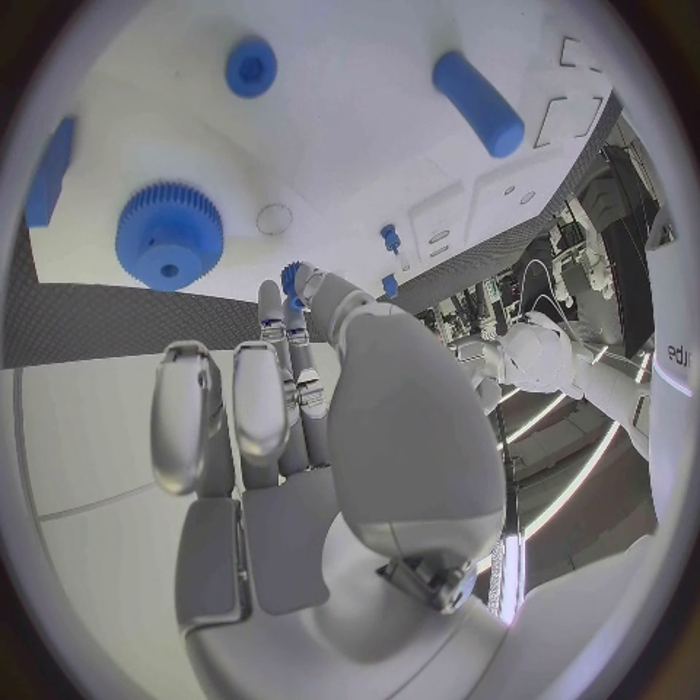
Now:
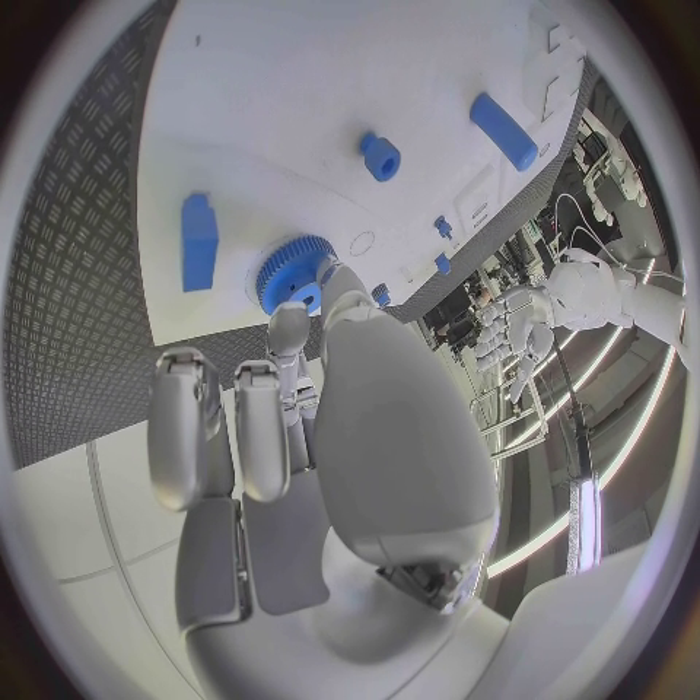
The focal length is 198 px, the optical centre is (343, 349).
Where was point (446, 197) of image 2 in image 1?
[400, 201]
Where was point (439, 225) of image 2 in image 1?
[386, 234]
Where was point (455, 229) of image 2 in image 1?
[407, 248]
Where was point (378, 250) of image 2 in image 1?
[300, 237]
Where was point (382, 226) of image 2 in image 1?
[303, 205]
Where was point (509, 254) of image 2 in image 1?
[466, 303]
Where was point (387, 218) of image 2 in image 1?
[309, 194]
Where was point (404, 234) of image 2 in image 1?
[337, 228]
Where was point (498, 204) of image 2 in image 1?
[462, 241]
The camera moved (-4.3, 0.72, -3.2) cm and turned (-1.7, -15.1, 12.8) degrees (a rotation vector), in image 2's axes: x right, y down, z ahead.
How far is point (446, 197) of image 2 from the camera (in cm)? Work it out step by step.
Same point in image 1: (400, 201)
Lens distortion: too large to triangulate
Depth by eye: about 15.0 cm
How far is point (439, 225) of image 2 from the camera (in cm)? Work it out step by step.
Same point in image 1: (386, 234)
Lens distortion: too large to triangulate
Depth by eye: about 18.1 cm
